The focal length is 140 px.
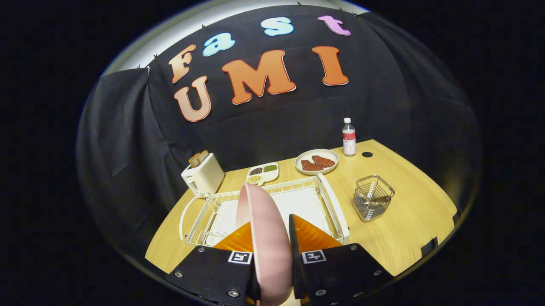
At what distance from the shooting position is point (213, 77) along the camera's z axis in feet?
1.938

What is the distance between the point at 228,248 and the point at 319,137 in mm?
747

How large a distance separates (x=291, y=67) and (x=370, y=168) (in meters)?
0.651

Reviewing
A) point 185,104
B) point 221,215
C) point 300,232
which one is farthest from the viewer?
point 185,104

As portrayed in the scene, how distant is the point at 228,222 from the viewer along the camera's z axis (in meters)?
0.375

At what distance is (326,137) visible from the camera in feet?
2.406

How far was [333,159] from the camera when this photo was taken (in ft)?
1.926

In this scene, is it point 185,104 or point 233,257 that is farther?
point 185,104

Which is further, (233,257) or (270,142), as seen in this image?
(270,142)

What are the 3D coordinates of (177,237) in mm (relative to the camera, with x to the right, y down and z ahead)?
(-361, 332, 327)

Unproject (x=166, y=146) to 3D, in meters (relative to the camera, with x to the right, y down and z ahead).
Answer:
(-0.780, -0.097, 0.763)

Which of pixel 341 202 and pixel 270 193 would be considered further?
pixel 270 193

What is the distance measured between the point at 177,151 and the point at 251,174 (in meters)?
0.625

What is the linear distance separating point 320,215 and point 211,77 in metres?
0.884

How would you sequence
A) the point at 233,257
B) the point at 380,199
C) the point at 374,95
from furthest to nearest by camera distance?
the point at 374,95 → the point at 380,199 → the point at 233,257

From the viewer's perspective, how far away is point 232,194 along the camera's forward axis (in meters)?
0.445

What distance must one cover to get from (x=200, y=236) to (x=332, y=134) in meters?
0.807

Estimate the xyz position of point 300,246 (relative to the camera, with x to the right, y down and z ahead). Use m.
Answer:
(0.017, 0.071, 0.079)

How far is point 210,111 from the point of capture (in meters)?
0.701

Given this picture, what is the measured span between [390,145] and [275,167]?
2.601 ft

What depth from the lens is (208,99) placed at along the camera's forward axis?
66.2 cm

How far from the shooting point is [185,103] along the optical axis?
673 mm

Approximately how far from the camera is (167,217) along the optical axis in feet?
1.466
